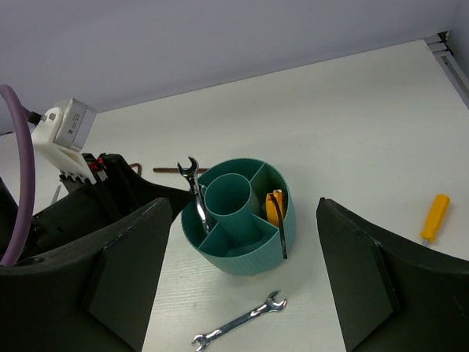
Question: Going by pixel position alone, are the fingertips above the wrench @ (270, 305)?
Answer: Yes.

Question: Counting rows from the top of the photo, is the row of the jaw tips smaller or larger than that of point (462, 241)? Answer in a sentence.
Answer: The row number is smaller for the jaw tips.

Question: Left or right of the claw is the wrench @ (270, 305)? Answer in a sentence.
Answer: Horizontally, the wrench @ (270, 305) is offset from the gripper to the right.

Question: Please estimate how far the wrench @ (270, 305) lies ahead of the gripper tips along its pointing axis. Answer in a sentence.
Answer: Counting only the direction the gripper points, the wrench @ (270, 305) is ahead of the jaw tips by 4.1 centimetres.

